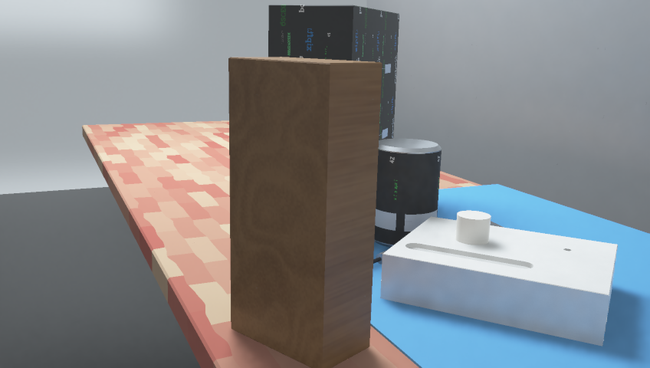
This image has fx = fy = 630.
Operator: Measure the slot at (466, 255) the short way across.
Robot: roughly 2 cm
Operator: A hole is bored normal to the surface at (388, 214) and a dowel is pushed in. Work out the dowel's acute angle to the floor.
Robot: roughly 0 degrees
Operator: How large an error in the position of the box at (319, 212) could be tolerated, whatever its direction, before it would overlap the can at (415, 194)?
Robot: roughly 19 cm
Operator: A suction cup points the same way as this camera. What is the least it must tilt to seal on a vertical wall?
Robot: roughly 13 degrees
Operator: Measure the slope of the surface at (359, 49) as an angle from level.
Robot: roughly 90 degrees
